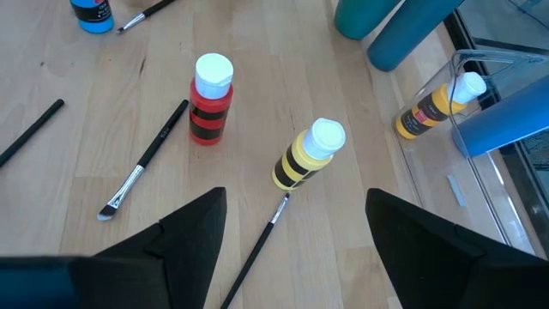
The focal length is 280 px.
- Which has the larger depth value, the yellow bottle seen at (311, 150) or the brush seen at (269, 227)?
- The brush.
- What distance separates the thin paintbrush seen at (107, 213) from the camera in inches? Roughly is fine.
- ~9 inches.
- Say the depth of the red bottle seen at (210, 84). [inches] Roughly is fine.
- ~8 inches.
